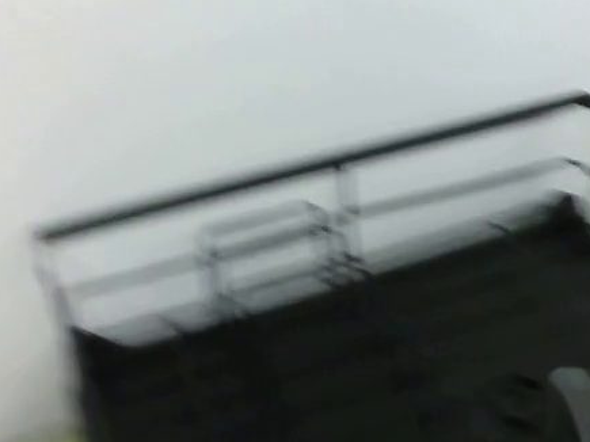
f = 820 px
What distance is the surface at [526, 441] from the camera at?

The depth is 51.6 centimetres.

Estimate the distance between the camera and the surface at [262, 364].

Approximately 57.5 centimetres.

how far behind the surface at [147, 153], depth-wise, is the surface at [152, 351]?

The gap is 7.9 centimetres.

